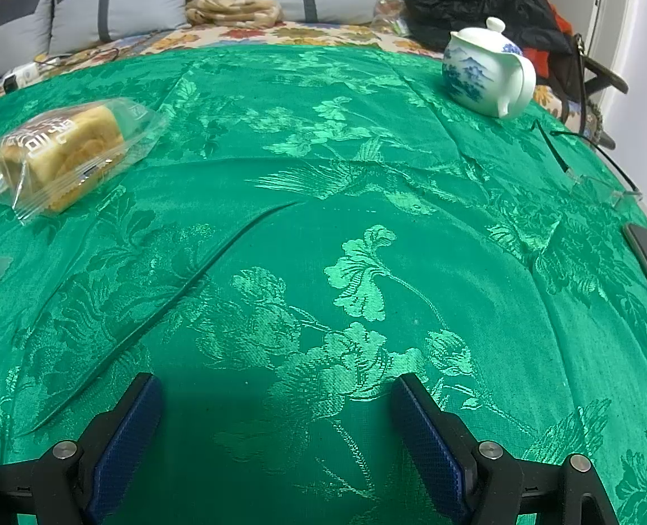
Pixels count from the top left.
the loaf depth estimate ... 14.8 cm
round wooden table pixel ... no round wooden table in this image
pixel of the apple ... not in this picture
